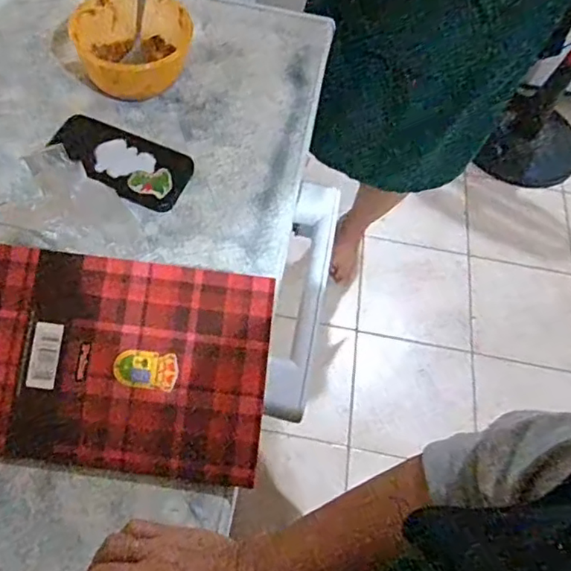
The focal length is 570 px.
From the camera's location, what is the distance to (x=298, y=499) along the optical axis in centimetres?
125.6

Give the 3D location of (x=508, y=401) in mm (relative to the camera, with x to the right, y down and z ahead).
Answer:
(510, 268, 1408)

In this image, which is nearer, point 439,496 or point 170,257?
point 439,496

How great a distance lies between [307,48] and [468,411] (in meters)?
0.990

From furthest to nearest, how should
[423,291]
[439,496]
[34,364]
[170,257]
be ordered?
[423,291] > [170,257] > [34,364] > [439,496]

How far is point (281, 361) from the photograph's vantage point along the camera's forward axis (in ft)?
1.871

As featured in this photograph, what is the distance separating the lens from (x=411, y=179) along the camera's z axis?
3.889 feet

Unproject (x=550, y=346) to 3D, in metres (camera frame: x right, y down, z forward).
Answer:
(0.696, 0.161, 1.626)

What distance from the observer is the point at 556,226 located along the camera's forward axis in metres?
1.775

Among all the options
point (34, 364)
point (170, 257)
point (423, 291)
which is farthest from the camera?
point (423, 291)

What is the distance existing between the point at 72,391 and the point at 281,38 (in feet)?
1.744

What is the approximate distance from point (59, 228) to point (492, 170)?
60.76 inches

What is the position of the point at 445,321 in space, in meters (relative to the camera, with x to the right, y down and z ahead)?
(0.418, 0.094, 1.590)

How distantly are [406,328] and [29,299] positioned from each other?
1.216 meters

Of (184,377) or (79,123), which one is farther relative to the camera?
(79,123)

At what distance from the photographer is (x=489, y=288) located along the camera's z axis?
5.463ft

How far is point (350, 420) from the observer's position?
138.6 cm

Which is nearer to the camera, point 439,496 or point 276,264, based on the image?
point 439,496

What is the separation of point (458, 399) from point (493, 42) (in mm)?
807

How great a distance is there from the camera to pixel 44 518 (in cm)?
44.5

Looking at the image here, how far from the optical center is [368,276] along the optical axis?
1574mm

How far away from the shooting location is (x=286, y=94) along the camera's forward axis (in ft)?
2.308

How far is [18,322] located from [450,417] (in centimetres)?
116.4
